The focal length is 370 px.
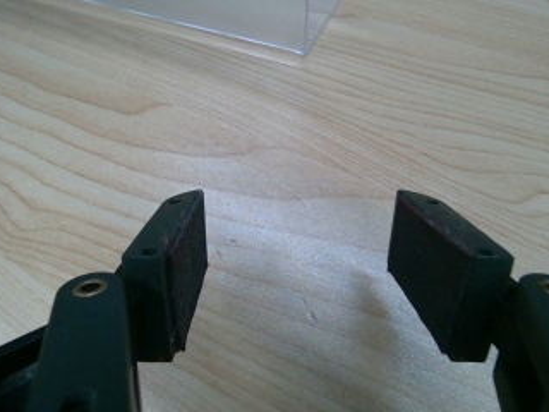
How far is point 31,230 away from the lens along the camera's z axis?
0.435 feet

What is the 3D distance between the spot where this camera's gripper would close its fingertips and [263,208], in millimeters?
26

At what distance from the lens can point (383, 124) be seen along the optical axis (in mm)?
154

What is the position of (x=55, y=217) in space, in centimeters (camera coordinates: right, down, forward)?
(-8.0, 0.4, 13.5)

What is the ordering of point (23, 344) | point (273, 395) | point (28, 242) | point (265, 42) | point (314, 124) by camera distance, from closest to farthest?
point (23, 344) → point (273, 395) → point (28, 242) → point (314, 124) → point (265, 42)

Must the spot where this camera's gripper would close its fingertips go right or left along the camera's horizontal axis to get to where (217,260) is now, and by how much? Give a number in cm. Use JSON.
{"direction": "left", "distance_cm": 2.6}

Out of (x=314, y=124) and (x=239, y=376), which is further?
(x=314, y=124)

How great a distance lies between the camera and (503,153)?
14.5 centimetres

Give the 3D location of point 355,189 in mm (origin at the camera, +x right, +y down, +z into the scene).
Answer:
(30, -6, 138)

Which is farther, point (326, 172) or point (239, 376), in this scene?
point (326, 172)

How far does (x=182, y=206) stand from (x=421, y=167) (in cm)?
9.6

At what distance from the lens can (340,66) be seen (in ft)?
0.57

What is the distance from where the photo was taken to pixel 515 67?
6.68 inches

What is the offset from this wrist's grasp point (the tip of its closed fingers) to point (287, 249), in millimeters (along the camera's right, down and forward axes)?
(-3, 8, 14)

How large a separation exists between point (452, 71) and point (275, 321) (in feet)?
0.45

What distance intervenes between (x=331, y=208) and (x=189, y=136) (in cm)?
6.6

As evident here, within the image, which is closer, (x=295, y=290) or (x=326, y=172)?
(x=295, y=290)

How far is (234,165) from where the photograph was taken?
145 mm

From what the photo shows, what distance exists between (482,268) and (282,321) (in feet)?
0.21

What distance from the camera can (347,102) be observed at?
0.16 m

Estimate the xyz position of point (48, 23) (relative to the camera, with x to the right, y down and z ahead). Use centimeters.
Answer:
(-12.1, -9.8, 19.6)

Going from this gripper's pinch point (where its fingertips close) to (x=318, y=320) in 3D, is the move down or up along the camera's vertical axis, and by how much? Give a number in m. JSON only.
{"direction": "down", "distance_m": 0.029}

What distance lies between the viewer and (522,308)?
6.4cm

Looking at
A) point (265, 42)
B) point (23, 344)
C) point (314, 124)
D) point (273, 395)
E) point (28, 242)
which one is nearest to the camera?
point (23, 344)

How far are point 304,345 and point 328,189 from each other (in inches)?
2.22

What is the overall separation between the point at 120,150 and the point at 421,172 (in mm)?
119

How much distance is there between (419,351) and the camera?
0.11 meters
